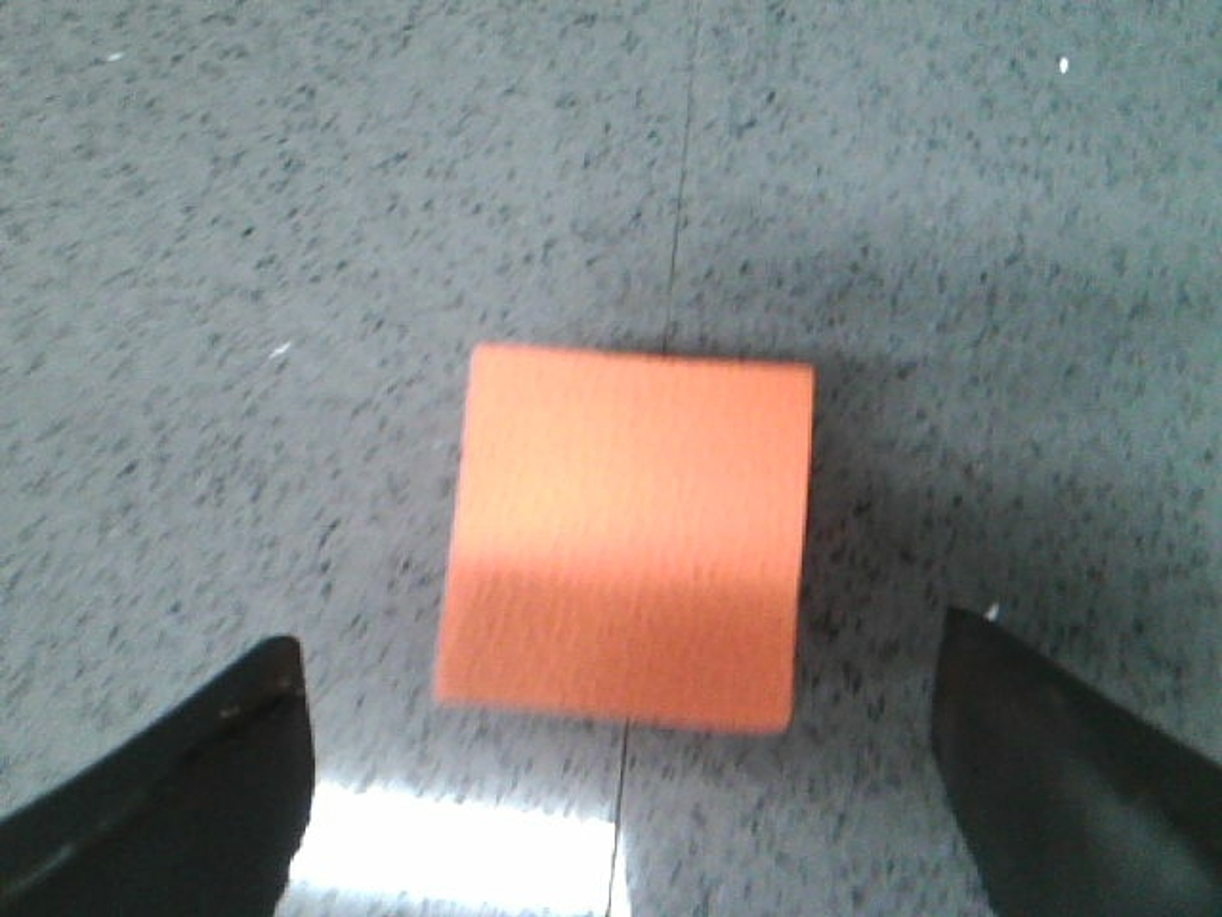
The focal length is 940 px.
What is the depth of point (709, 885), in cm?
20.7
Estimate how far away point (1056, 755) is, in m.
0.087
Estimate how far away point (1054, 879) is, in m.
0.089
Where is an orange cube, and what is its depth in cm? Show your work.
Pixel: (631, 516)
Endpoints: (611, 718), (639, 354)
Size in pixels = sqrt((639 - 611)**2 + (718 - 354)**2) = 365 px
True size ~ 6.3 cm
Distance from the camera = focal length * true size / size in pixels = 940 * 6.3 / 365 = 16.2 cm
